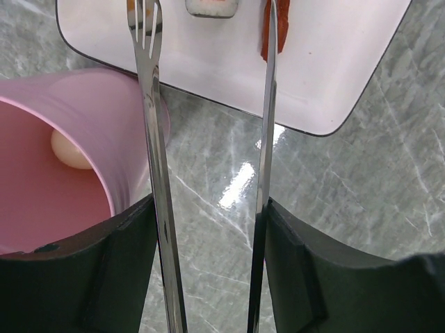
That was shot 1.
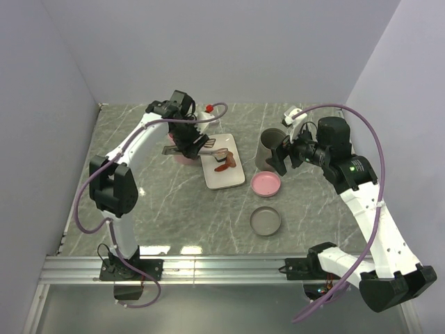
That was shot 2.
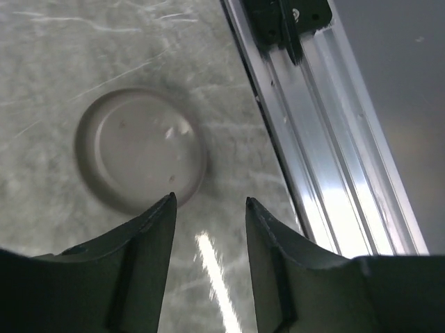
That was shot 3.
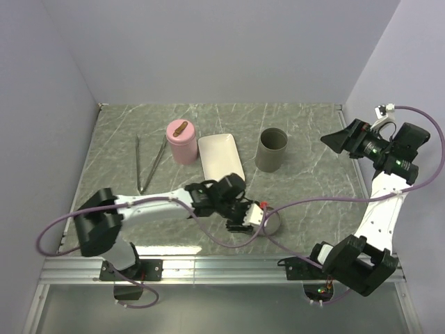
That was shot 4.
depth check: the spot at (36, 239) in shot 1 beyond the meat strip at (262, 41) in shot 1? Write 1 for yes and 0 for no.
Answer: 0
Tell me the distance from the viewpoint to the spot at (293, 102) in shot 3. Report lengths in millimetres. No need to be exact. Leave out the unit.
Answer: 245
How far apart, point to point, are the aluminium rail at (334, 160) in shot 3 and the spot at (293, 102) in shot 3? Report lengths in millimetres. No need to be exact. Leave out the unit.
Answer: 63
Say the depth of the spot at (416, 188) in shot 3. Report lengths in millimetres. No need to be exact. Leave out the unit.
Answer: 235
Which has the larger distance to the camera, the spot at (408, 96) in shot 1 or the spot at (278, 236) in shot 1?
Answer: spot at (408, 96) in shot 1
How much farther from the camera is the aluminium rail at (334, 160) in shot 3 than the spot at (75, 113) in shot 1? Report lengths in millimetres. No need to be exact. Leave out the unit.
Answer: 116
